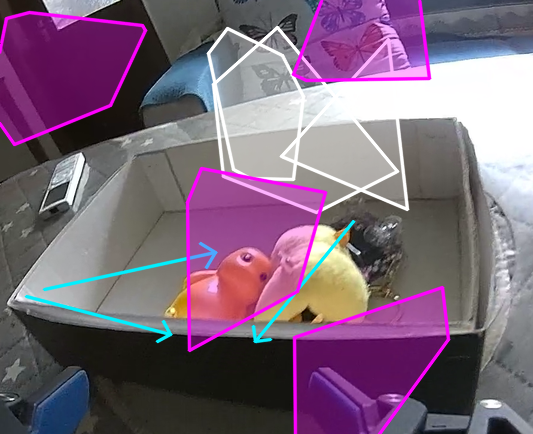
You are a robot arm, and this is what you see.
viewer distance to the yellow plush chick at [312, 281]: 22 cm
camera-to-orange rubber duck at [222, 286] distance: 26 cm
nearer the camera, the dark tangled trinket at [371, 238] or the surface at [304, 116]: The dark tangled trinket at [371, 238]
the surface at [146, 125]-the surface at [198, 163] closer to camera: The surface at [198, 163]
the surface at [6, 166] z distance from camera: 250 cm
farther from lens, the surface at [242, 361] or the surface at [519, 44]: The surface at [519, 44]
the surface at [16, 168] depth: 252 cm
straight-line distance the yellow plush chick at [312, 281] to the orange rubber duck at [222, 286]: 7 cm
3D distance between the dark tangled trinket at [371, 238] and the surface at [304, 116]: 29 cm
